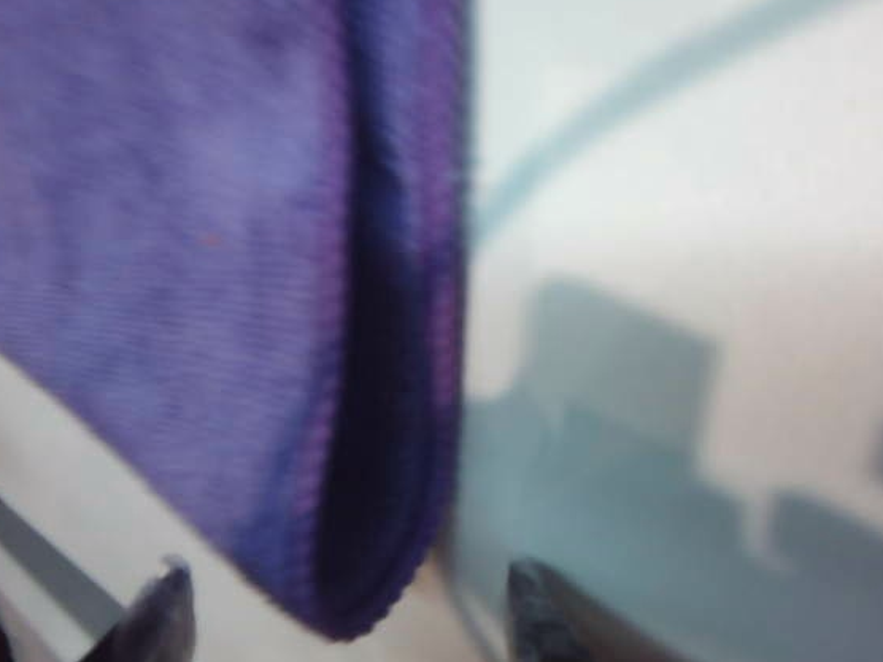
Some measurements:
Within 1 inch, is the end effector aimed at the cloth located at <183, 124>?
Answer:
no
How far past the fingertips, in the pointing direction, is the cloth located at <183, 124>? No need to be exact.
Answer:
Approximately 0.05 meters.
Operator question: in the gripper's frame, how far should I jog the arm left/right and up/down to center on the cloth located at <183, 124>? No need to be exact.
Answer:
0.03 meters left, 0.04 meters up.
